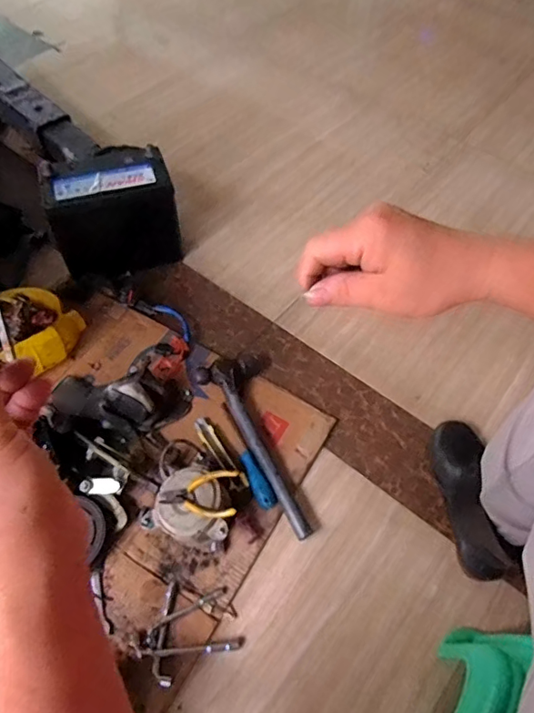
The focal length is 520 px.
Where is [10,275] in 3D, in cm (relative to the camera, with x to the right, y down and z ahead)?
(-55.4, -17.5, 111.2)

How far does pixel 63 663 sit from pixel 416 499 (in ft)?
2.329

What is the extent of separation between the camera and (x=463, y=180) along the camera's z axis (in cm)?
133.1

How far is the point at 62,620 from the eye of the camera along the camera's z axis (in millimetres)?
226

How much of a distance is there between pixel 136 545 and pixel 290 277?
2.000 ft

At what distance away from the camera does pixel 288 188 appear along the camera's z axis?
1278 mm

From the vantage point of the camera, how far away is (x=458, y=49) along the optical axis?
5.657ft

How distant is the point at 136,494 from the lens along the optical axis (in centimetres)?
82.0

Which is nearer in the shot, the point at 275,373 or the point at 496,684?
the point at 496,684

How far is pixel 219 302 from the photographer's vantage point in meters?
1.068

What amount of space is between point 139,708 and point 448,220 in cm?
114.8

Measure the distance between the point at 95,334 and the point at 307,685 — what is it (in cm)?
69.1

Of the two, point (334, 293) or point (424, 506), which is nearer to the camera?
point (334, 293)

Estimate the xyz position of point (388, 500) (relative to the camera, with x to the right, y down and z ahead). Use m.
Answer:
(0.194, 0.229, 0.829)

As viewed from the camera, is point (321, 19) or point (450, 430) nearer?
point (450, 430)

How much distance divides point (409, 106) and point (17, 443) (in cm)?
160.7

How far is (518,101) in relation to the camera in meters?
1.545

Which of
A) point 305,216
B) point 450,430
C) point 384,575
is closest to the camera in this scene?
point 384,575

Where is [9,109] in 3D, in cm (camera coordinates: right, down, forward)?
(-65.1, -62.3, 129.6)

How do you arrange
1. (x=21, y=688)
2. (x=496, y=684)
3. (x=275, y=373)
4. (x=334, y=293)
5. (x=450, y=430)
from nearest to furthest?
(x=21, y=688), (x=334, y=293), (x=496, y=684), (x=450, y=430), (x=275, y=373)

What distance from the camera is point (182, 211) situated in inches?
48.10

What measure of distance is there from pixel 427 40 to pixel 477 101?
357 millimetres

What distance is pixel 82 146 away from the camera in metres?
1.223
